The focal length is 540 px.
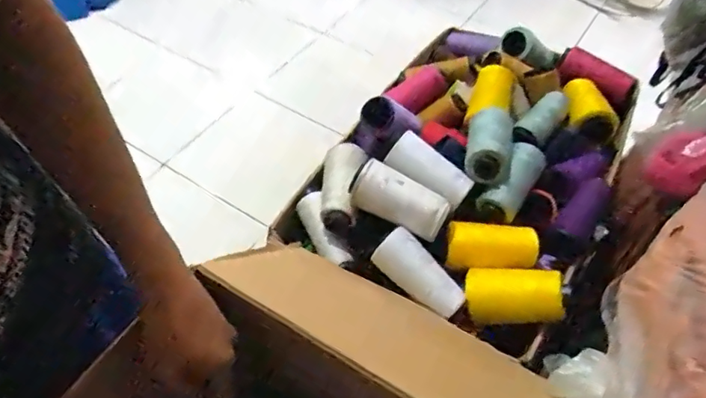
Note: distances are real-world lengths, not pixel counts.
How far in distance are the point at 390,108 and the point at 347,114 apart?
3.185 ft

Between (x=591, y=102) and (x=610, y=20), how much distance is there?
5.198ft

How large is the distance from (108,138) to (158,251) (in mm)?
91

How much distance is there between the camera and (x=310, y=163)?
1596 millimetres

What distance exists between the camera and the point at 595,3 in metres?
2.10

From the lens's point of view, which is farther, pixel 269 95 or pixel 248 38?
pixel 248 38

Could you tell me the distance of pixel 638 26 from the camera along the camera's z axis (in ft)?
6.77

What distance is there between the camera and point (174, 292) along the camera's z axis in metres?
0.42

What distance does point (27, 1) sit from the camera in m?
0.34

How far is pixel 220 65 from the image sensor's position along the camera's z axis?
6.643 feet

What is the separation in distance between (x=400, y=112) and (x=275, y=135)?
38.10 inches

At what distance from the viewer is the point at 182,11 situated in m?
2.23

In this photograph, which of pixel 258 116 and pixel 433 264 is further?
pixel 258 116

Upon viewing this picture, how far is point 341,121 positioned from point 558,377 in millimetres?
1264

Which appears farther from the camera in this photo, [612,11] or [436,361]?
[612,11]

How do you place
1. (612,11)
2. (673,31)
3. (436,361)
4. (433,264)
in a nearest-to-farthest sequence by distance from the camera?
1. (436,361)
2. (433,264)
3. (673,31)
4. (612,11)

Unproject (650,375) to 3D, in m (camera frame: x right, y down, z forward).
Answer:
(0.224, 0.134, 0.409)

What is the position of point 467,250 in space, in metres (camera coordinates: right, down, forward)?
(0.132, 0.060, 0.625)

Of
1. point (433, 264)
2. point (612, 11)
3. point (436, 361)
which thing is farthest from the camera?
point (612, 11)

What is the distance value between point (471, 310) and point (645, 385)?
0.22 metres

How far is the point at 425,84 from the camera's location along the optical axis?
2.665 ft

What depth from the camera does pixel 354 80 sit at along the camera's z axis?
1.68 metres

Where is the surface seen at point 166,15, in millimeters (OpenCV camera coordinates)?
(-765, -753, 2219)
